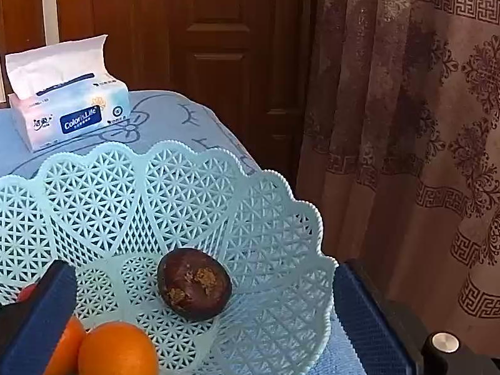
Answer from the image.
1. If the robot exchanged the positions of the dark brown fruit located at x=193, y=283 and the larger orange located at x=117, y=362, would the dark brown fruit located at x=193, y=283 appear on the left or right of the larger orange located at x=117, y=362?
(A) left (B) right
A
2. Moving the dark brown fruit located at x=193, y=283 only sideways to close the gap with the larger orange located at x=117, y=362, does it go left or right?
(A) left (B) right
A
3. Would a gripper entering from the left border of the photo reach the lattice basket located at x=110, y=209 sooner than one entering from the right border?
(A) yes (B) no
A
